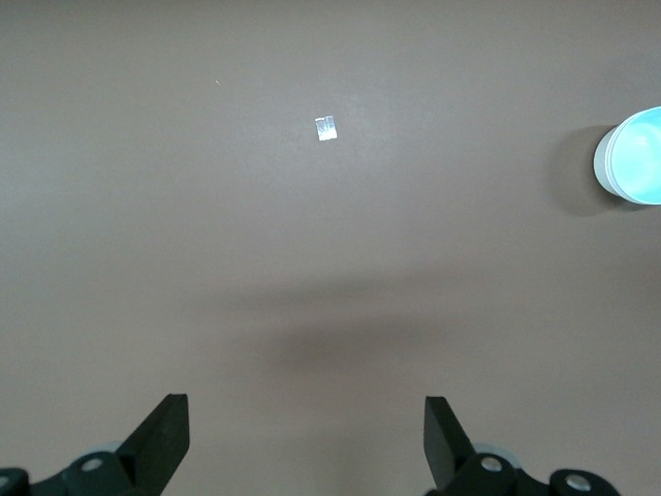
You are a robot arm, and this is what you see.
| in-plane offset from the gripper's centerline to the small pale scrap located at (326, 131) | 0.000m to the right, 0.193m up. |
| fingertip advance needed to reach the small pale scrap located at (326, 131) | 0.403m. |
